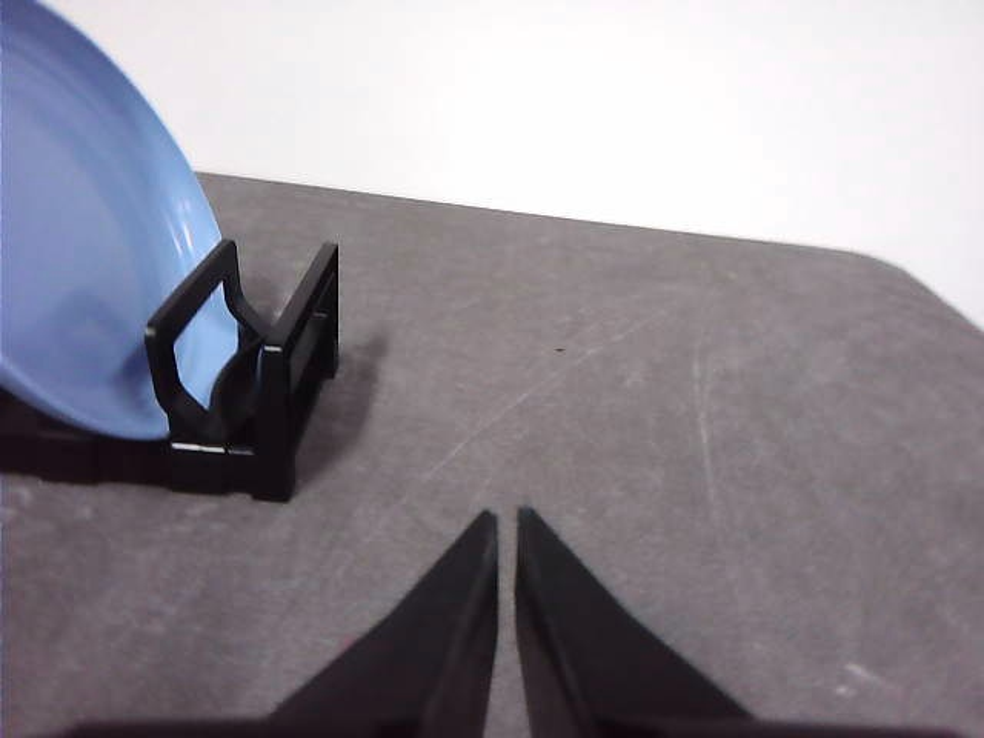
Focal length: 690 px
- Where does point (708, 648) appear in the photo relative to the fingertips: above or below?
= Below
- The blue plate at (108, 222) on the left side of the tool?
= Yes
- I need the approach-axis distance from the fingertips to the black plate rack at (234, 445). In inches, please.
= 7
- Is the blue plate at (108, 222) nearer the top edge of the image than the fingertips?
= Yes
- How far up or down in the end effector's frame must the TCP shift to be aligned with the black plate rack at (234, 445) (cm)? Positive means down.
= 7
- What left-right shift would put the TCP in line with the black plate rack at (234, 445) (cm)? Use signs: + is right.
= -12
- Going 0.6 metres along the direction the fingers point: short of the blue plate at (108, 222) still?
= No
